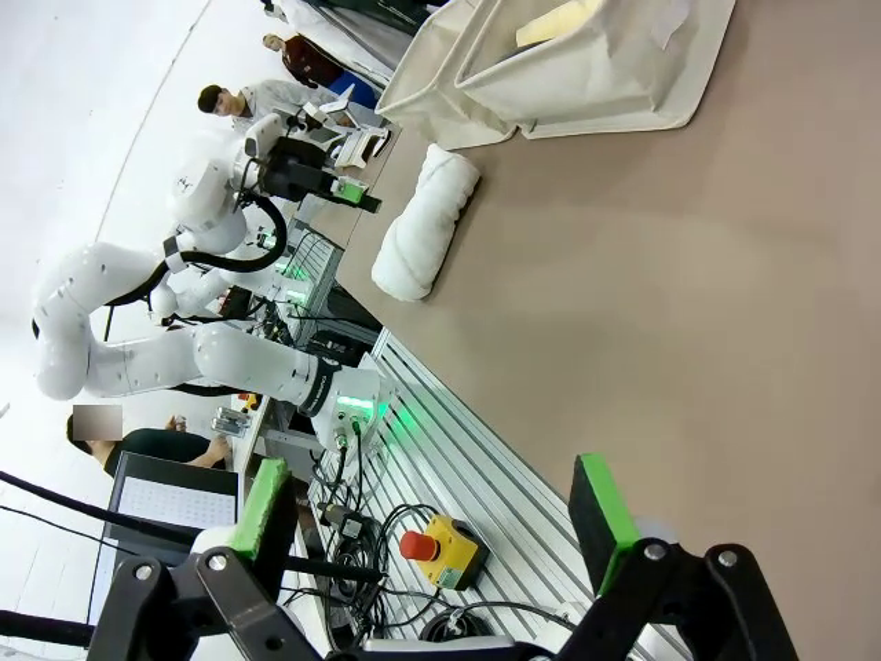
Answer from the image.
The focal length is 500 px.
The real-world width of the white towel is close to 7.4cm.
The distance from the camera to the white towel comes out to 64.0cm.
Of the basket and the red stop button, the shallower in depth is the basket.
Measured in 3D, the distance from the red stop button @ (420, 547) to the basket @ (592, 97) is 54.9cm.
